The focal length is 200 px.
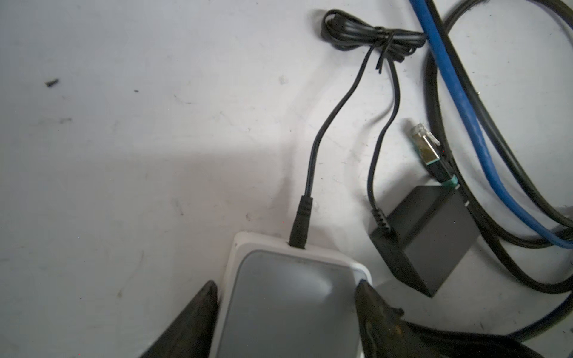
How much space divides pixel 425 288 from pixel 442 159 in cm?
7.5

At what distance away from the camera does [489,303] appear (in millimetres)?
150

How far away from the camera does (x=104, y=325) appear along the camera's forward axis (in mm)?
87

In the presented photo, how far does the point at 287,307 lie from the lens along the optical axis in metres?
0.090

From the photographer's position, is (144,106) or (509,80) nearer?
(144,106)

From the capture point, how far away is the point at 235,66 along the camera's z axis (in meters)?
0.105

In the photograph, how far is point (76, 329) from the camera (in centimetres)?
8.4

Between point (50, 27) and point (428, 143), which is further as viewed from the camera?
point (428, 143)

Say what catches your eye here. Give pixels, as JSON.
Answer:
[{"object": "flat white-and-grey plastic network switch", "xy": [279, 319]}]

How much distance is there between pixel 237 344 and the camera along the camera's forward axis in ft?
0.275

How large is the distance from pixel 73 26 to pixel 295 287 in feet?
0.477

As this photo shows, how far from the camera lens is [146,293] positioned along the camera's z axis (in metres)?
0.091

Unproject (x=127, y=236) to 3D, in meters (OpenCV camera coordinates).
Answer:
(-0.071, 0.026, 0.090)

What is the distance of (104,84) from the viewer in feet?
0.294

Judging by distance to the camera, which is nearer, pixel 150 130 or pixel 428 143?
pixel 150 130

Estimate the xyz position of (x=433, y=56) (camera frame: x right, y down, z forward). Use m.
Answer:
(0.098, -0.073, 0.133)

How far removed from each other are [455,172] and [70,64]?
0.715ft

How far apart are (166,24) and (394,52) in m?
0.129
